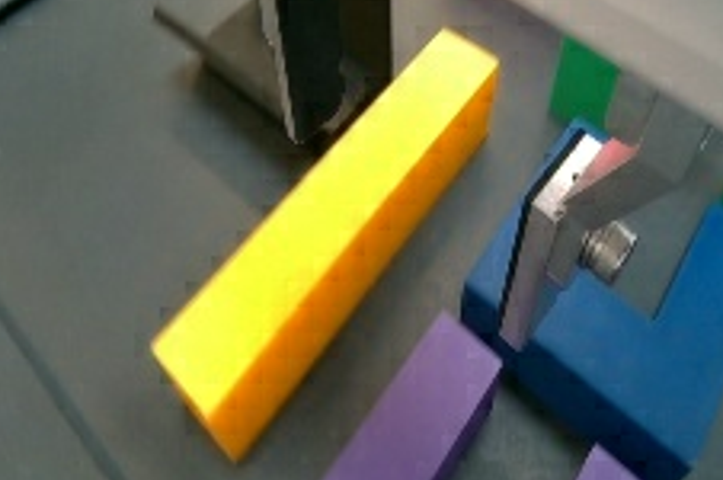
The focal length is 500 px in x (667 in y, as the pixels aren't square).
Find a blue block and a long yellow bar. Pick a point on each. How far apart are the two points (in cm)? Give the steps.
Blue block: pixel (635, 385), depth ≈ 19.0 cm
Long yellow bar: pixel (238, 350), depth ≈ 19.8 cm
Gap across the image ≈ 15.4 cm
Depth gap = 19.8 - 19.0 = 0.8 cm
Straight-line distance = sqrt(gap across the image^2 + depth gap^2) = sqrt(15.4^2 + 0.8^2) = 15.4 cm
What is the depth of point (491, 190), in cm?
27.7
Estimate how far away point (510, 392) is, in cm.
22.5
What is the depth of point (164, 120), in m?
0.32
